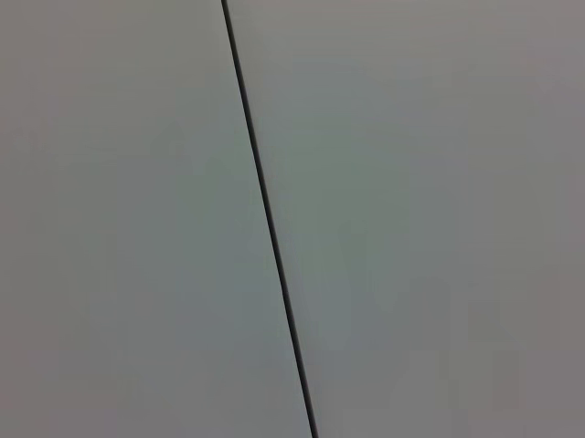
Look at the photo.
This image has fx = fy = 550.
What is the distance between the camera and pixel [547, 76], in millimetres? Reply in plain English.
332 millimetres.

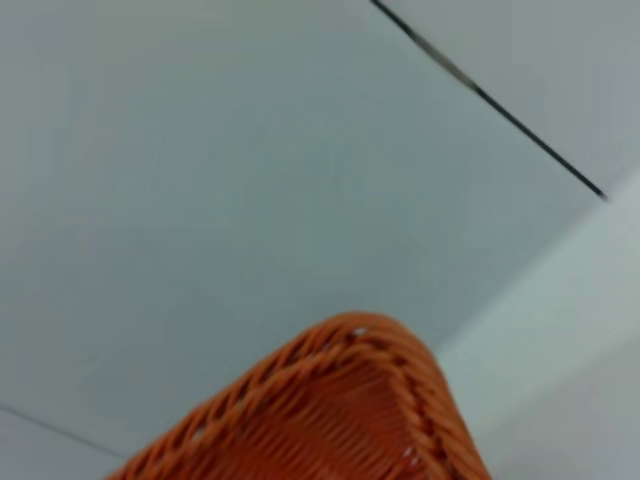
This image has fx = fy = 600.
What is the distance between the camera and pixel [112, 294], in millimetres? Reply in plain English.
417 millimetres.

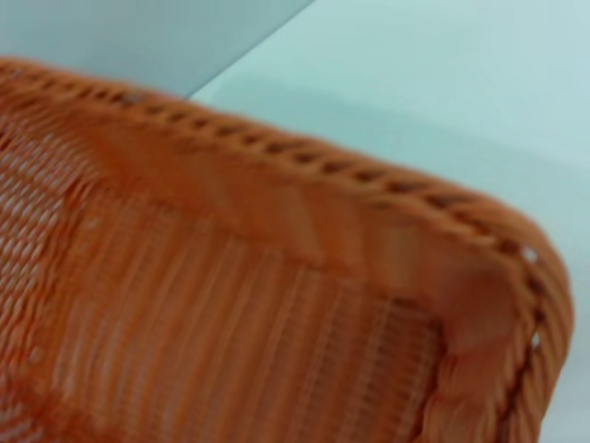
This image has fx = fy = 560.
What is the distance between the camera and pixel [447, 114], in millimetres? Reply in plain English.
306 millimetres.

